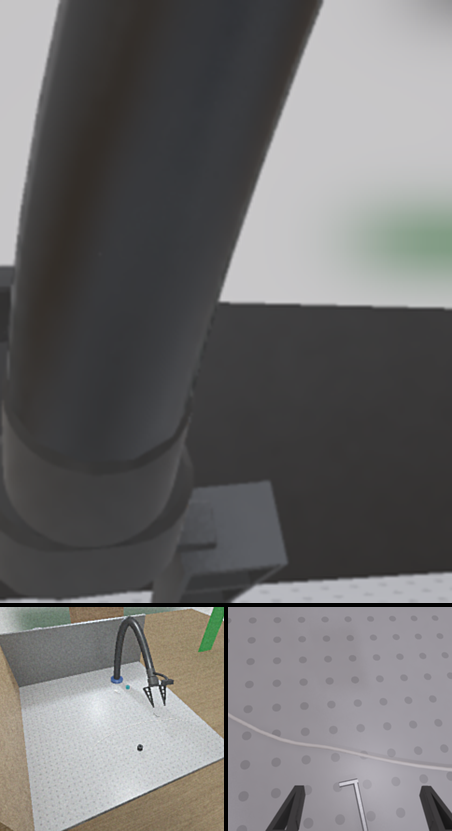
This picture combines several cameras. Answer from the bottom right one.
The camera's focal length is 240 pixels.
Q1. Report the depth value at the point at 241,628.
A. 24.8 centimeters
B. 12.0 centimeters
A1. A. 24.8 centimeters

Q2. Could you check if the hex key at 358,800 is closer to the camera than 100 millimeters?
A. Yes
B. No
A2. B. No

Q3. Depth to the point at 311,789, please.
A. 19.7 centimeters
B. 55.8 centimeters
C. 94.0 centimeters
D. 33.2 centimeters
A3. A. 19.7 centimeters

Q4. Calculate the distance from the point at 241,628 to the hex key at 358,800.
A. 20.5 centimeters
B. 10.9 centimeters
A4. A. 20.5 centimeters

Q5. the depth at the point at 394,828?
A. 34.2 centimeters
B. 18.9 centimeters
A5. B. 18.9 centimeters

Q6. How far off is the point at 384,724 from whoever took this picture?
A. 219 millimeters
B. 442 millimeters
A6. A. 219 millimeters

